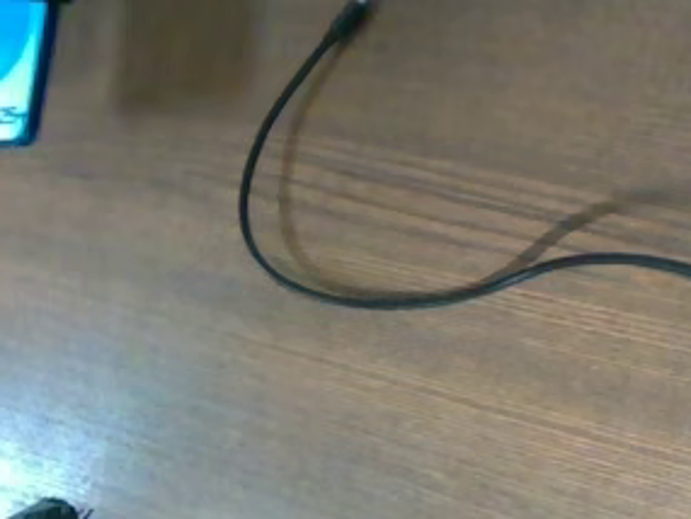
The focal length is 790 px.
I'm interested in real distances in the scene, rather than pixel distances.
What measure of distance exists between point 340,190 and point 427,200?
0.152 ft

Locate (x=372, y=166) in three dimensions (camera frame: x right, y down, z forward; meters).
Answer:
(0.014, -0.045, 0.385)

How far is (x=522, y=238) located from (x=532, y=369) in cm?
5.9

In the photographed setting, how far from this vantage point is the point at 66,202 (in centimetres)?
46.6

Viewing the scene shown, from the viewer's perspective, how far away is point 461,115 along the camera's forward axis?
0.369 m

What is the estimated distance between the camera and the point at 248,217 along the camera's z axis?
0.412m

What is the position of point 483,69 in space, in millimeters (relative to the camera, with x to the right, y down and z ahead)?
(66, -90, 367)

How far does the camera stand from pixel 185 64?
44.4cm

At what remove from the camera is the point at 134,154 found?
1.476ft

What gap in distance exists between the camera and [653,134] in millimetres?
328

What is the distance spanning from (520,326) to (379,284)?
2.80 inches

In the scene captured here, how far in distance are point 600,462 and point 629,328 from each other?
5.8 centimetres

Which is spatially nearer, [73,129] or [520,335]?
[520,335]

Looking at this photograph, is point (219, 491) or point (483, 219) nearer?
point (483, 219)

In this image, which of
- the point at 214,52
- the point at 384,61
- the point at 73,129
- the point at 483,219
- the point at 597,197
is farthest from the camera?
the point at 73,129

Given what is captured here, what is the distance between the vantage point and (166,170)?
1.441ft

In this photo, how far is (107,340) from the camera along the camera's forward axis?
1.445 feet

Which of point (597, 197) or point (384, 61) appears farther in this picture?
point (384, 61)

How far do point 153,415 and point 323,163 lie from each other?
0.155m

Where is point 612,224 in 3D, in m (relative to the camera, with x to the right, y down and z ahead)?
(0.116, -0.015, 0.330)

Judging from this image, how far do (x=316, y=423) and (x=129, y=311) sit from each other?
12.4cm

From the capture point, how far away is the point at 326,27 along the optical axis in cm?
40.8

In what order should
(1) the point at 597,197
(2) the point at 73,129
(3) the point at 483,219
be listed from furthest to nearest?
(2) the point at 73,129 > (3) the point at 483,219 > (1) the point at 597,197
